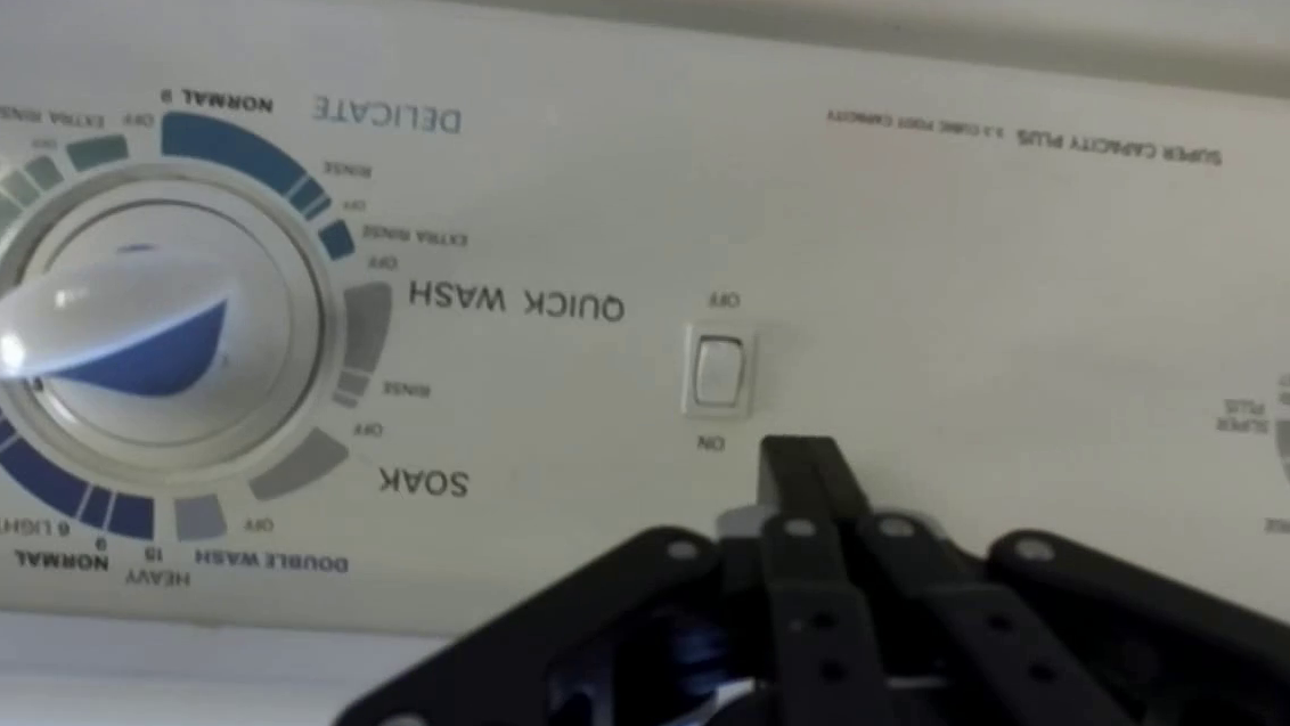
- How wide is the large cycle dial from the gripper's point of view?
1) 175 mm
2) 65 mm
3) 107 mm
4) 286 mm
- 2
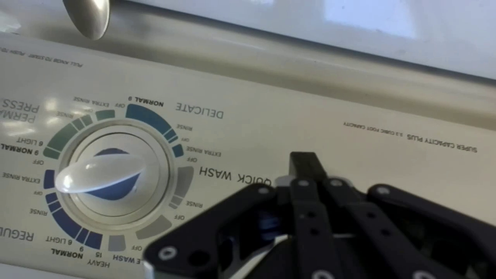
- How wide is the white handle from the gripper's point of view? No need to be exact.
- 18 mm
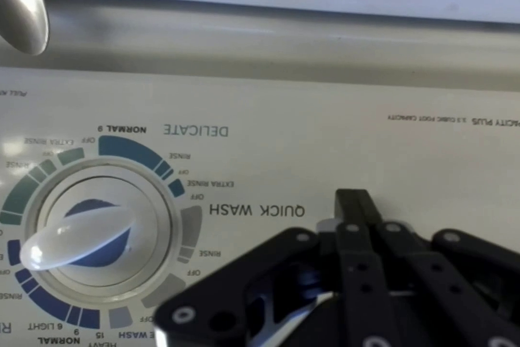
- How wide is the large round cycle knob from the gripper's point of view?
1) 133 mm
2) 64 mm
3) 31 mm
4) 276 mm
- 2
